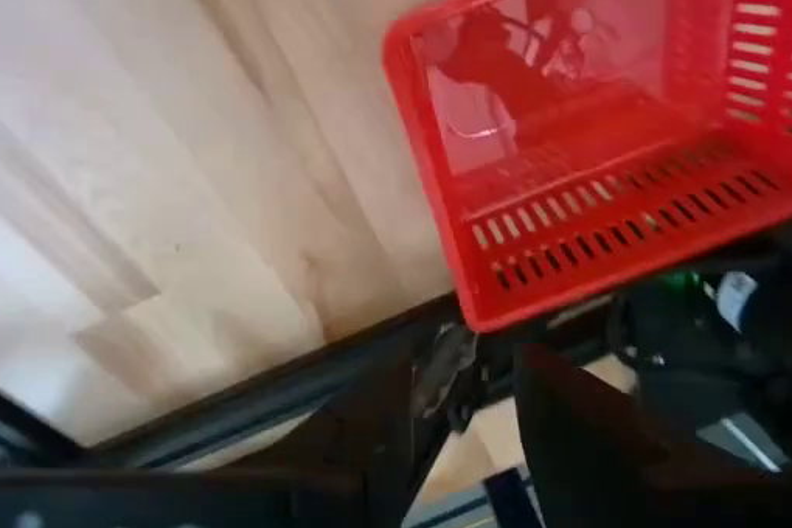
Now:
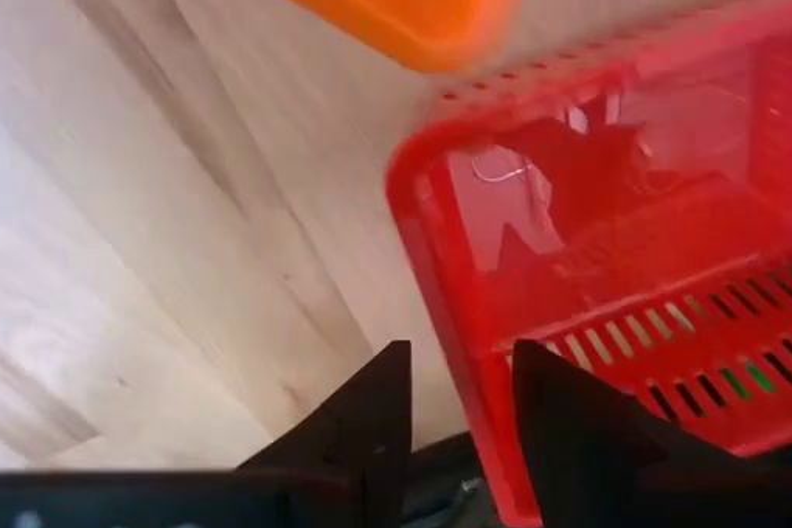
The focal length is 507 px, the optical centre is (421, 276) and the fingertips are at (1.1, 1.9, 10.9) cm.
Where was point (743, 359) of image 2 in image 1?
[643, 215]
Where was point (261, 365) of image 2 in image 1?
[286, 236]
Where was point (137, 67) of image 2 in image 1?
out of view
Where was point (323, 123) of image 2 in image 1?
[331, 33]
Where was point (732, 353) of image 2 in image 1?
[636, 211]
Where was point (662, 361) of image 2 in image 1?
[586, 220]
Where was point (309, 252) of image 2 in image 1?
[320, 139]
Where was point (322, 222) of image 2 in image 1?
[331, 116]
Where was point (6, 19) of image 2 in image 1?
out of view
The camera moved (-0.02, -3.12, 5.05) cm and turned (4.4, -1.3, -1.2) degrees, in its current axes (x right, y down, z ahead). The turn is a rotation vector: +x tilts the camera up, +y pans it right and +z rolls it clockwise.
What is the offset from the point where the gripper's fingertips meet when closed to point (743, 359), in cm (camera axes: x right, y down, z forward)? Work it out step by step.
Match in image 1: (643, 215)
Lens distortion: small
With the camera's turn undone = (643, 215) rotated by (-4.4, 1.3, 1.2) degrees = (656, 259)
Shift in y = 259 − 359 = -100 px
Pixels from centre = 259 − 276 = -17 px
Depth = (focal length × move down − pixels from centre × move ahead) ÷ shift = (507 × (-3.12) − (-17) × 5.05) ÷ (-100) = (-1581.84 − (-85.85)) ÷ (-100) = -1495.99 ÷ (-100) = 15.0 cm
Right of the camera ≈ 9.7 cm
Down from the camera ≈ 2.5 cm
From the fingertips = (right, down, depth) − fingertips = (9.7, 2.5, 15.0) − (1.1, 1.9, 10.9) = (8.6, 0.6, 4.1) cm
Is that point where the fingertips would close? no
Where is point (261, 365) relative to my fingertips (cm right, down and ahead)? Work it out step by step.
Match in image 1: (286, 236)
Lens distortion: small
With the camera's turn undone = (286, 236) rotated by (-4.4, 1.3, 1.2) degrees = (299, 272)
Shift in y = 272 − 365 = -93 px
Pixels from centre = 272 − 276 = -4 px
Depth = (focal length × move down − pixels from centre × move ahead) ÷ shift = (507 × (-3.12) − (-4) × 5.05) ÷ (-93) = (-1581.84 − (-20.2)) ÷ (-93) = -1561.64 ÷ (-93) = 16.8 cm
Right of the camera = (x − centre x) × depth ÷ focal length = (261 − 421) × 16.8 ÷ 507 = -5.3 cm
Down from the camera = (y − centre y) × depth ÷ focal length = (365 − 276) × 16.8 ÷ 507 = 2.9 cm
From the fingertips = (right, down, depth) − fingertips = (-5.3, 2.9, 16.8) − (1.1, 1.9, 10.9) = (-6.4, 1.0, 5.9) cm
Is that point where the fingertips would close? no
